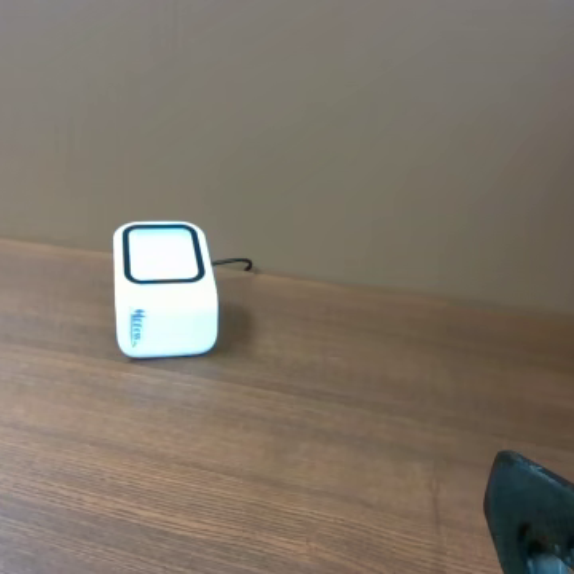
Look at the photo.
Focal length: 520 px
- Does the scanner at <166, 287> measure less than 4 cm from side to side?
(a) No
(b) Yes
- (a)
